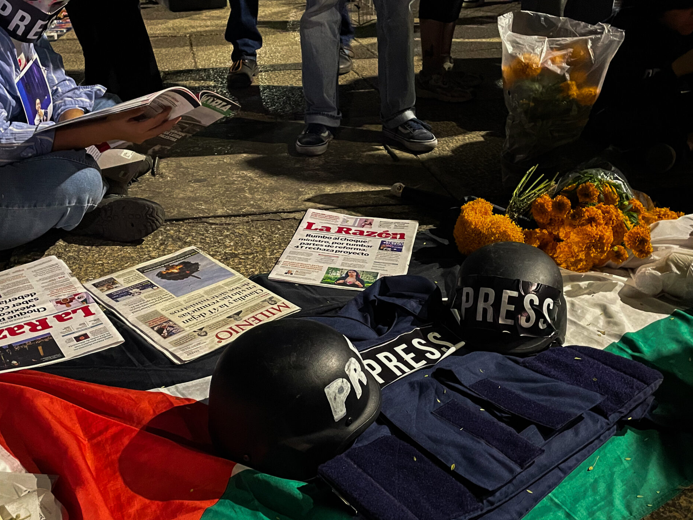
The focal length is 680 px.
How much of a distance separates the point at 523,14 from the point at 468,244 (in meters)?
1.18

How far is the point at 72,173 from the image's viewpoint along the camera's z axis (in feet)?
7.28

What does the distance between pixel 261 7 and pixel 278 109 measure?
2.83 m

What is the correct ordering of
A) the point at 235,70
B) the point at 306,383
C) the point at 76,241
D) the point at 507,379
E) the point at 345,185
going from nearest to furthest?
the point at 306,383, the point at 507,379, the point at 76,241, the point at 345,185, the point at 235,70

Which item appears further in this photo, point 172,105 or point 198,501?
point 172,105

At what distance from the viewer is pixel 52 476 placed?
1.41 meters

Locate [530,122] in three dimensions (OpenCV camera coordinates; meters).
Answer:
(0.72, -0.53, 2.65)

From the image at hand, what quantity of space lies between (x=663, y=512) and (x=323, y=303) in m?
1.06

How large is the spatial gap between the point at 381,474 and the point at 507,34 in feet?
6.26

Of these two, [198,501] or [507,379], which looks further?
[507,379]

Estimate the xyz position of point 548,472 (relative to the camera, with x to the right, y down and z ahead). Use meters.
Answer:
(0.42, 0.44, 1.40)

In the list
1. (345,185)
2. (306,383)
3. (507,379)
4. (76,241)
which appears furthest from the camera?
(345,185)

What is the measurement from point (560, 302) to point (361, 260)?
742 mm

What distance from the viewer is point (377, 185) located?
2856 millimetres

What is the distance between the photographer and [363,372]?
1.43m

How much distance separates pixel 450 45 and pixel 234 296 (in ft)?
8.47

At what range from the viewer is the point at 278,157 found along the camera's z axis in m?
3.14

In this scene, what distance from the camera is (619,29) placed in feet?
9.16

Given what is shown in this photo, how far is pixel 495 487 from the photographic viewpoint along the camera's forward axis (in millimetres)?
1284

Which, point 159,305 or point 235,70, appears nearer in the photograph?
point 159,305

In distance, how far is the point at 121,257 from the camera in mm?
2302

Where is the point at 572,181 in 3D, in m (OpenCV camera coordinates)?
(0.75, -0.26, 2.23)

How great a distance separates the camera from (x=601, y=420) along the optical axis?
1484mm
